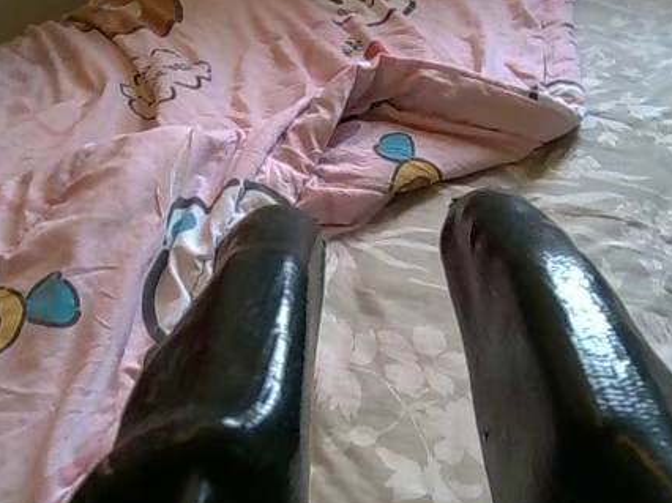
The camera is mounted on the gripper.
The camera is separated from the surface at (x=253, y=84) by 73.3 cm.
The camera is separated from the surface at (x=352, y=342) by 48.3 cm.
The camera is separated from the surface at (x=298, y=172) by 56.7 cm.
